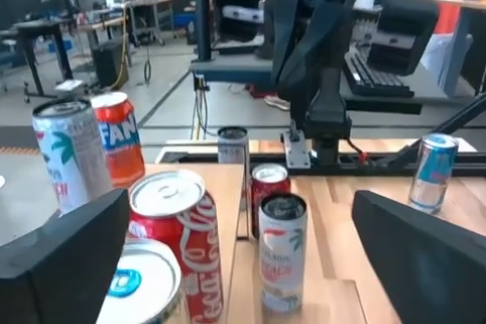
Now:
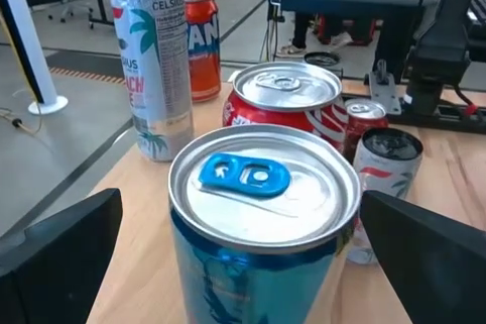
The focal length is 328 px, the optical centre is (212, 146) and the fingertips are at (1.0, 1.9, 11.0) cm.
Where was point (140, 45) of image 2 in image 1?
[61, 158]
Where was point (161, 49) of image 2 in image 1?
[79, 159]
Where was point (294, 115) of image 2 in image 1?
[169, 219]
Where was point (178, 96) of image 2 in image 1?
[100, 191]
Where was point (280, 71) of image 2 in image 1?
[165, 179]
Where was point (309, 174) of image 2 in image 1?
[158, 274]
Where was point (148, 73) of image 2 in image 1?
[70, 178]
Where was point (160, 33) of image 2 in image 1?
[77, 147]
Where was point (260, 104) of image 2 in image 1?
[145, 214]
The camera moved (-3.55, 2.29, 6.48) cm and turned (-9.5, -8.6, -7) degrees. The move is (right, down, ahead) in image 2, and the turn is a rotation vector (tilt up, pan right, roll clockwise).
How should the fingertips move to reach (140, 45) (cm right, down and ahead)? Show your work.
Same point in image 1: (61, 158)
Lens distortion: small
With the camera's turn undone = (61, 158) rotated by (9.5, 8.6, 7) degrees = (119, 89)
Disparity in y = 89 - 45 = 44 px
Pixels from centre = 89 - 146 = -57 px
Depth = (focal length · move down - pixels from centre · move ahead) / disparity = (328 · 2.29 - (-57) · 6.48) / 44 = (751.12 - (-369.36)) / 44 = 1120.48 / 44 = 25.5 cm
Right of the camera = (x - centre x) · depth / focal length = (140 - 212) · 25.5 / 328 = -5.6 cm
Down from the camera = (y - centre y) · depth / focal length = (45 - 146) · 25.5 / 328 = -7.9 cm
From the fingertips = (right, down, depth) - fingertips = (-5.6, -7.9, 25.5) - (1.0, 1.9, 11.0) = (-6.6, -9.8, 14.5) cm
If I closed now, would that point be between the fingertips? no
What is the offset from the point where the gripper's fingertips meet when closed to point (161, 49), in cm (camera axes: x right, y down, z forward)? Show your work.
Same point in image 1: (79, 159)
Lens distortion: small
With the camera's turn undone = (79, 159) rotated by (9.5, 8.6, 7) degrees = (135, 92)
Disparity in y = 92 - 49 = 43 px
Pixels from centre = 92 - 146 = -54 px
Depth = (focal length · move down - pixels from centre · move ahead) / disparity = (328 · 2.29 - (-54) · 6.48) / 43 = (751.12 - (-349.92)) / 43 = 1101.04 / 43 = 25.6 cm
Right of the camera = (x - centre x) · depth / focal length = (161 - 212) · 25.6 / 328 = -4.0 cm
Down from the camera = (y - centre y) · depth / focal length = (49 - 146) · 25.6 / 328 = -7.6 cm
From the fingertips = (right, down, depth) - fingertips = (-4.0, -7.6, 25.6) - (1.0, 1.9, 11.0) = (-5.0, -9.5, 14.6) cm
If I closed now, would that point be between the fingertips? no
